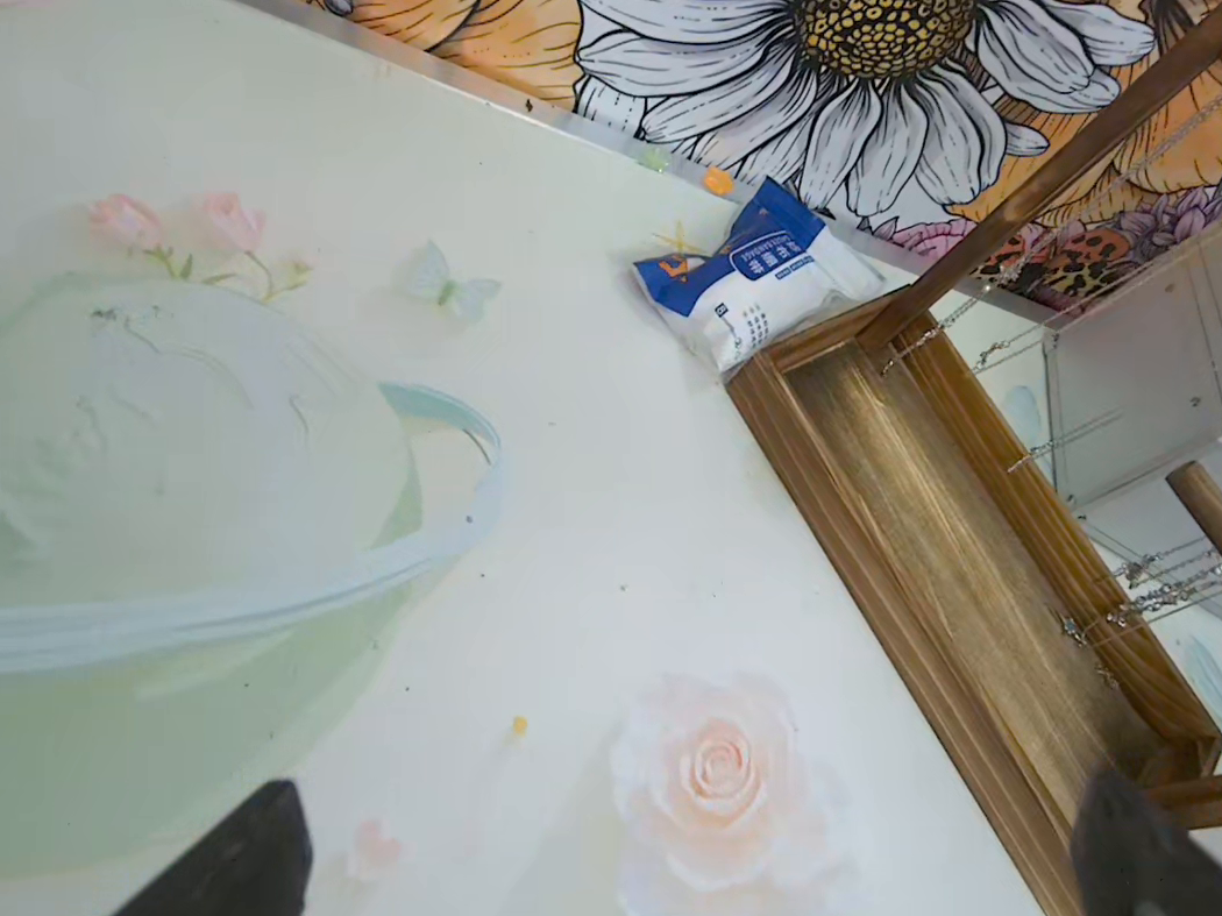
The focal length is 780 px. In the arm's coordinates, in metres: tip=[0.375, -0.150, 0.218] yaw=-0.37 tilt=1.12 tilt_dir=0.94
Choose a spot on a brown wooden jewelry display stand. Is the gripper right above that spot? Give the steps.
Brown wooden jewelry display stand: pixel (1046, 690)
Where the gripper would land: (393, 896)
Offset right in the picture ≈ 0.332 m
Offset up in the picture ≈ 0.098 m
Picture right, in the arm's axes = (cos(yaw), sin(yaw)) = (cos(-0.37), sin(-0.37)) = (0.932, -0.362)
Picture up, in the arm's axes = (-sin(yaw), cos(yaw)) = (0.362, 0.932)
Move = offset right × picture right + offset up × picture up = 0.332 × (0.932, -0.362) + 0.098 × (0.362, 0.932) = (0.345, -0.029) m
New position = tip + move = (0.375, -0.150) + (0.345, -0.029) = (0.720, -0.179) m
Distance to move = √(0.345² + (-0.029)²) = 0.346 m
Lined up (within 0.02 m)? 0.346 ≥ 0.02, so no
